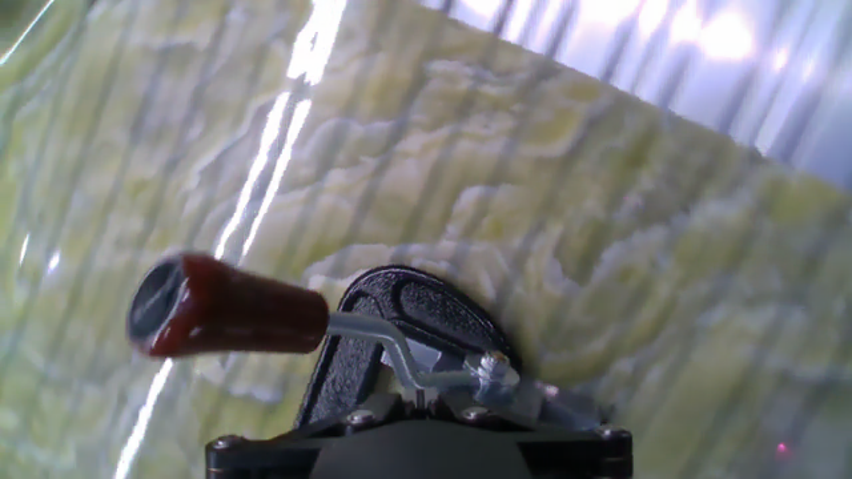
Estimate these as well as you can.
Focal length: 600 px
need width of the red knob
(in cm)

about 3cm

Please compare the red knob and the black C-shaped clamp and say which is nearer to the camera.

the red knob

How long does the red knob measure from end to end (cm)?

about 8cm

